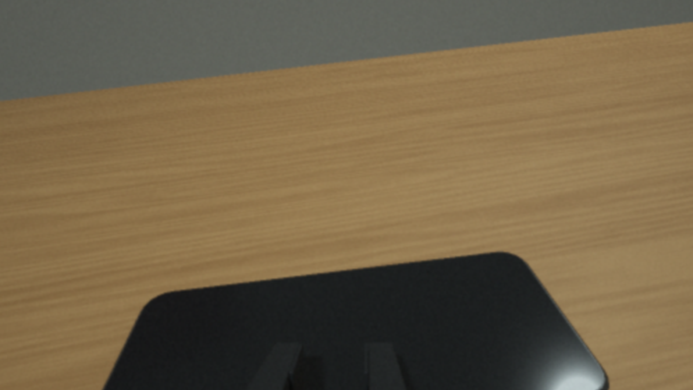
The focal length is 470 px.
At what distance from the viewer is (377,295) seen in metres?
0.183

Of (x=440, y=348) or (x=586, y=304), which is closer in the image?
(x=440, y=348)

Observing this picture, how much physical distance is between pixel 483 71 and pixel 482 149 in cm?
23.5

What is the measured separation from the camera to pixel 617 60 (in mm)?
517

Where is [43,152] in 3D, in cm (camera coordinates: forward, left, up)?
(39.9, 25.4, 3.6)

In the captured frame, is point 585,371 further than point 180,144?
No

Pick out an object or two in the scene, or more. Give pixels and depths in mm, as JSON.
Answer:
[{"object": "phone", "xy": [419, 308], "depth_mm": 175}]

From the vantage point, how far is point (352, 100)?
46.0 centimetres

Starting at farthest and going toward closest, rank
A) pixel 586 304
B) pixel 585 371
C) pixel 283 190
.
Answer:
pixel 283 190, pixel 586 304, pixel 585 371

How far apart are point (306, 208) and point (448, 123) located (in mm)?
165

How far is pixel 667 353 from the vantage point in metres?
0.156

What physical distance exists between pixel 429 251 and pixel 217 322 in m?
0.099

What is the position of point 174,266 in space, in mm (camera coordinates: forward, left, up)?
(229, 83, -34)

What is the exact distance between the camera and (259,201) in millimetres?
283

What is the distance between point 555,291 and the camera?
0.188 metres

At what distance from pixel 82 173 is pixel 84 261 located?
0.437 feet

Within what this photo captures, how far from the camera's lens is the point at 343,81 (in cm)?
53.5

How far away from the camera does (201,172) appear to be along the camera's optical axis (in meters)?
0.331
